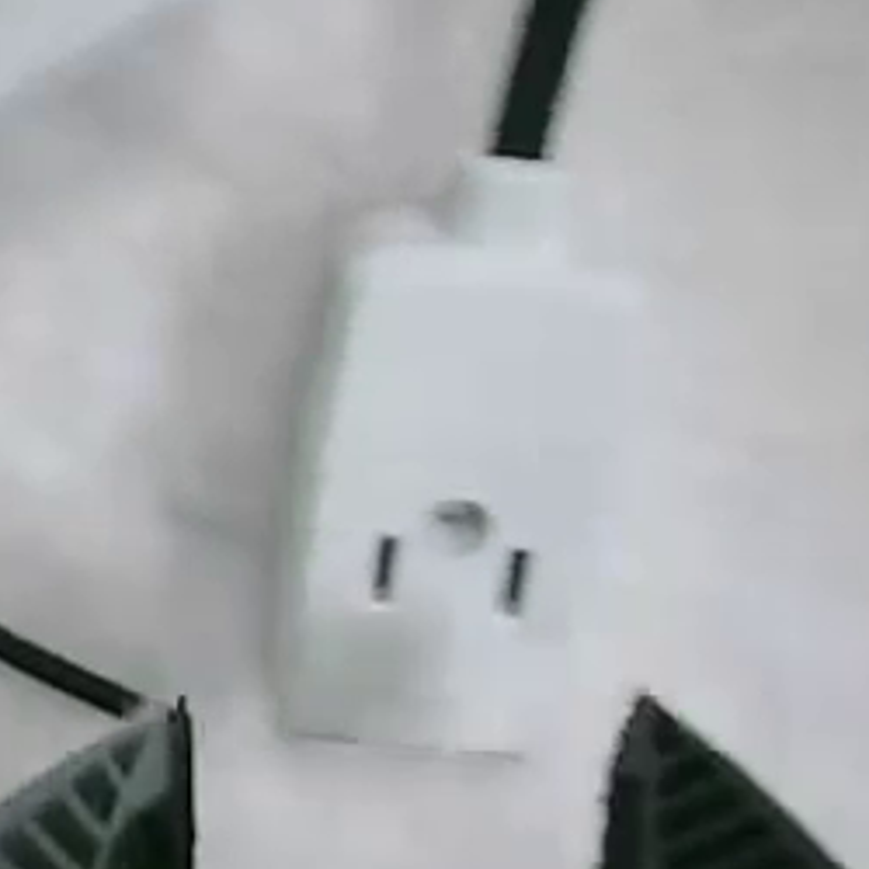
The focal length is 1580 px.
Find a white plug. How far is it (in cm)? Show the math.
Pixel: (464, 429)
Edges: (309, 425), (605, 488)
Size in the image = √((605 - 309)² + (488 - 425)²) = 303 px
Actual size ≈ 2.8 cm
Distance = focal length · actual size / size in the image = 1580 · 2.8 / 303 = 14.6 cm
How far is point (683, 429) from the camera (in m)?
0.144
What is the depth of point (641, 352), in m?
0.141
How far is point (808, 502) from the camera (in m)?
0.147
